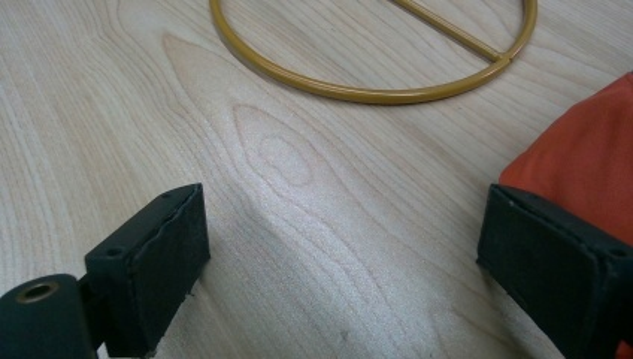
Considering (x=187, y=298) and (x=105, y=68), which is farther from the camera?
(x=105, y=68)

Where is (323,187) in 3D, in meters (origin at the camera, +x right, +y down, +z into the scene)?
(0.002, 0.003, 0.111)

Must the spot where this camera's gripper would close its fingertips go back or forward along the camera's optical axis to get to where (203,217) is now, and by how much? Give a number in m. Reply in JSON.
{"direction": "back", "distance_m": 0.026}

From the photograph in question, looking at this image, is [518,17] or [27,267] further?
[518,17]

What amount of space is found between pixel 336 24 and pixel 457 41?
5.5 cm

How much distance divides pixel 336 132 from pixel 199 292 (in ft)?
0.234

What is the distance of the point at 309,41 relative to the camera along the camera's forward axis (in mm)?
146

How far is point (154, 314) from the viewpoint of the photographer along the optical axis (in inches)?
2.51

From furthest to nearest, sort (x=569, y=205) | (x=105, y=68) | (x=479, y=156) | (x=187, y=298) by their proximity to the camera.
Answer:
(x=105, y=68)
(x=479, y=156)
(x=187, y=298)
(x=569, y=205)

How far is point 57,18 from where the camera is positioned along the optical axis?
0.154 m

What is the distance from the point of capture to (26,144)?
0.120 metres

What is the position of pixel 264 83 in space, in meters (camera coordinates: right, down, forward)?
(-0.021, -0.040, 0.134)

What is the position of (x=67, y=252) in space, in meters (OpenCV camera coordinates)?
(-0.078, 0.023, 0.101)

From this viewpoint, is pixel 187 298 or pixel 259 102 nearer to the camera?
pixel 187 298

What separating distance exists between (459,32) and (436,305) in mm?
118

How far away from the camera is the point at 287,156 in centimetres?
11.7

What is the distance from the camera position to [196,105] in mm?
129

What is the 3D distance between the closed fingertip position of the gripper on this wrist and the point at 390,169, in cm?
2.0

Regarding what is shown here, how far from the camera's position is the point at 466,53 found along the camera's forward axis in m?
0.141

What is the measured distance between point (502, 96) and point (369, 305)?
99 millimetres

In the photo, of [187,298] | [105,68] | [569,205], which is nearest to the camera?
[569,205]

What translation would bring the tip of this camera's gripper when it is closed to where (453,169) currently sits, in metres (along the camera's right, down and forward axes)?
(0.040, -0.010, 0.002)

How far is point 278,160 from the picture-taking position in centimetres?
11.7

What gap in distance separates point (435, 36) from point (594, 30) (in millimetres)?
75

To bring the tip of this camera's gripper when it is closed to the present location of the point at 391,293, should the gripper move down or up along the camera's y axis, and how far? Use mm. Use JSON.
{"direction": "down", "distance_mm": 27}

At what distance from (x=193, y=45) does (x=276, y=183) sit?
81mm

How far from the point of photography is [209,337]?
0.295 feet
